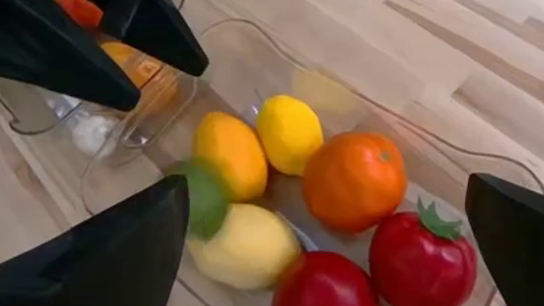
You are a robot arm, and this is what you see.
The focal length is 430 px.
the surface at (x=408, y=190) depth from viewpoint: 35 cm.
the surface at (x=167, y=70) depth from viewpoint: 41 cm.
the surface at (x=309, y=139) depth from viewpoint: 34 cm.
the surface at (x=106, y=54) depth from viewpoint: 18 cm.
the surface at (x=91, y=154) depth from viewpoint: 43 cm.
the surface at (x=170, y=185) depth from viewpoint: 10 cm.
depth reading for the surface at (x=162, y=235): 9 cm.
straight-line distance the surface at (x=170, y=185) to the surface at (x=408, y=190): 28 cm.
